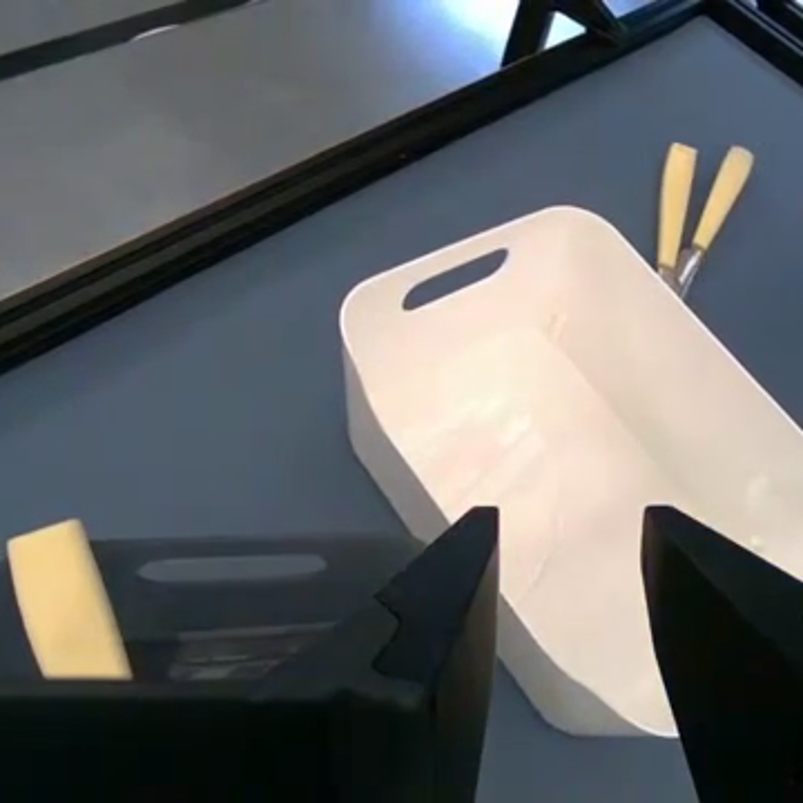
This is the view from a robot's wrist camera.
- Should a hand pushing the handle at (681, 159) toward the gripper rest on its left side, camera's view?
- No.
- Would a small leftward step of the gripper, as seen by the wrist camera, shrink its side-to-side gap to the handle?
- No.
